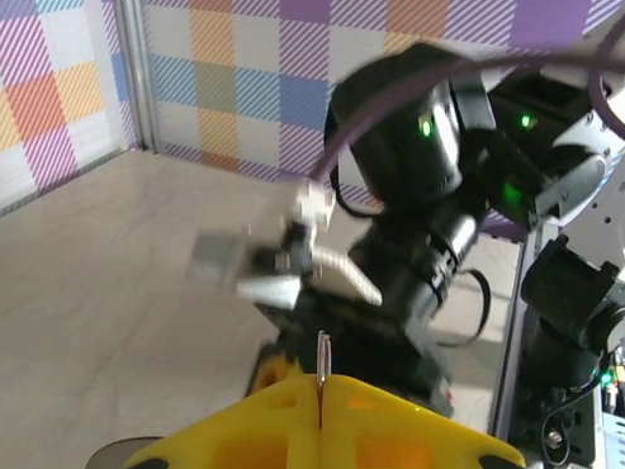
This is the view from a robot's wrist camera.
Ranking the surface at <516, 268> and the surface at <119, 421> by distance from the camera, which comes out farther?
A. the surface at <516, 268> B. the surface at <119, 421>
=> A
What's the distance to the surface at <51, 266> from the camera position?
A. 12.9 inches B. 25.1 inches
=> B
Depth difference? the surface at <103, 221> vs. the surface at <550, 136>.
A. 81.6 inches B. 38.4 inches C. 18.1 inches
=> C
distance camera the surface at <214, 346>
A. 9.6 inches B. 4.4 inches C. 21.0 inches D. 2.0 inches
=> C
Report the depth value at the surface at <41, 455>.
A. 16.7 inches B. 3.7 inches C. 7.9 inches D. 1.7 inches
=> A
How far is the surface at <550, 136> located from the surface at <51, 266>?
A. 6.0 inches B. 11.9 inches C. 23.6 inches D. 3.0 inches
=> C
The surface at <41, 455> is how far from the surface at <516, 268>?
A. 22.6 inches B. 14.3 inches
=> A
